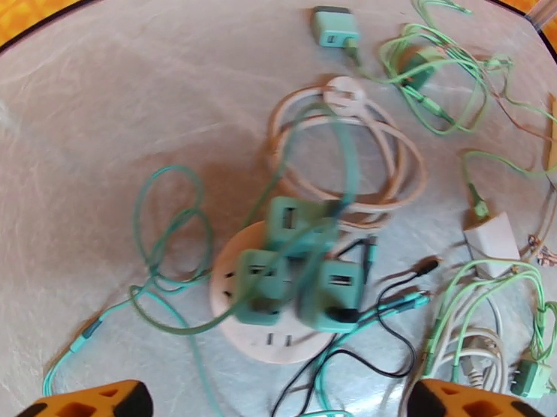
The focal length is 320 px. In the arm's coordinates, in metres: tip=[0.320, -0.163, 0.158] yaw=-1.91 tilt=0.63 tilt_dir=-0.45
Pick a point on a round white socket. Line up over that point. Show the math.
Round white socket: pixel (286, 343)
Where the gripper would land: (263, 337)
Gap right in the picture ≈ 0.015 m
Gap up in the picture ≈ -0.004 m
Picture right, in the arm's axes = (cos(yaw), sin(yaw)) = (cos(-1.91), sin(-1.91)) = (-0.333, -0.943)
Picture up, in the arm's axes = (-sin(yaw), cos(yaw)) = (0.943, -0.333)
Move = gap right * picture right + gap up * picture up = 0.015 * (-0.333, -0.943) + (-0.004) * (0.943, -0.333) = (-0.009, -0.013) m
Target = tip + move = (0.320, -0.163) + (-0.009, -0.013) = (0.311, -0.176) m
Distance to move = sqrt((-0.009)^2 + (-0.013)^2) = 0.016 m
Lined up before the move (within 0.02 m)? 0.016 < 0.02, so yes
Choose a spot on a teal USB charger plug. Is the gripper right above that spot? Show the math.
Teal USB charger plug: pixel (261, 306)
Where the gripper would land: (263, 337)
Gap right in the picture ≈ -0.003 m
Gap up in the picture ≈ 0.024 m
Picture right, in the arm's axes = (cos(yaw), sin(yaw)) = (cos(-1.91), sin(-1.91)) = (-0.333, -0.943)
Picture up, in the arm's axes = (-sin(yaw), cos(yaw)) = (0.943, -0.333)
Move = gap right * picture right + gap up * picture up = -0.003 * (-0.333, -0.943) + 0.024 * (0.943, -0.333) = (0.024, -0.005) m
Target = tip + move = (0.320, -0.163) + (0.024, -0.005) = (0.344, -0.168) m
Distance to move = sqrt(0.024^2 + (-0.005)^2) = 0.025 m
Lined up (within 0.02 m)? 0.025 >= 0.02, so no
